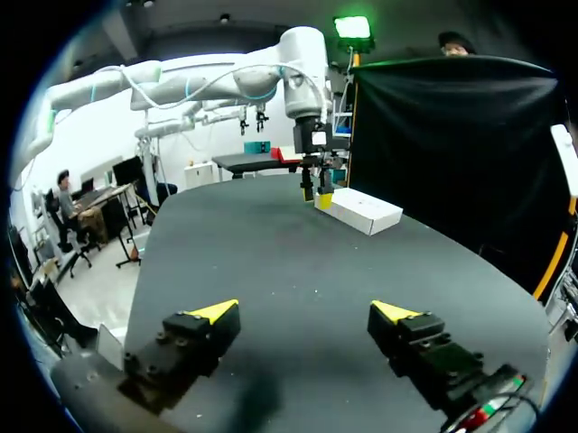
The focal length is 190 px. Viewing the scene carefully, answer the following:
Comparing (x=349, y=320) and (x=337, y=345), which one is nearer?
(x=337, y=345)

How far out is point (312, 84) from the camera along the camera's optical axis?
0.930 ft

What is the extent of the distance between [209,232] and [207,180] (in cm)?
263.2

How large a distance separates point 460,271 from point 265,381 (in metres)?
0.386

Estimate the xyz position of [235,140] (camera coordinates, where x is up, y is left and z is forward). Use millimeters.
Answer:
(1555, 1140, 2851)

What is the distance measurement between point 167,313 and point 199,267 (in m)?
0.109

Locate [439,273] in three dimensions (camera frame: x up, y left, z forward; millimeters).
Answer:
(-81, -256, 278)

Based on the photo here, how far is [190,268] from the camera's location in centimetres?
28.7

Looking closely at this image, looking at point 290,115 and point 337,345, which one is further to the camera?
point 290,115

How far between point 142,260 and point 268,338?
1.058 feet

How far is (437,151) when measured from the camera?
0.635 meters

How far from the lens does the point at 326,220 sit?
467mm

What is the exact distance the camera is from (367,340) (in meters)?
0.184

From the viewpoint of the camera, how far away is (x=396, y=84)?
0.686 m

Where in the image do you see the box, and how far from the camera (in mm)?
[366,210], 421 mm

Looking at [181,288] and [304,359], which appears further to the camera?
[181,288]

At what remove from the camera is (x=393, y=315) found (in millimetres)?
80

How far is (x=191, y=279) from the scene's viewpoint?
0.264m
